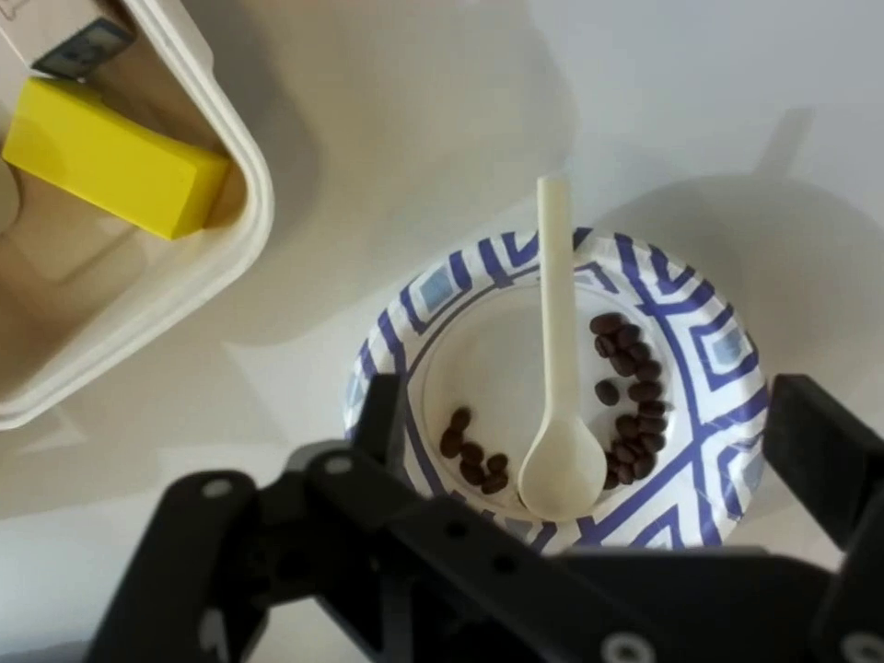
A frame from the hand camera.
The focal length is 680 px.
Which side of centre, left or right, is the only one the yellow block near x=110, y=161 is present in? Left
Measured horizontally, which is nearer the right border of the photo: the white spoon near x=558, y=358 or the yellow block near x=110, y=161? The white spoon
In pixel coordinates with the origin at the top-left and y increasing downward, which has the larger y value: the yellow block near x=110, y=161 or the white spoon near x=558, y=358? The white spoon
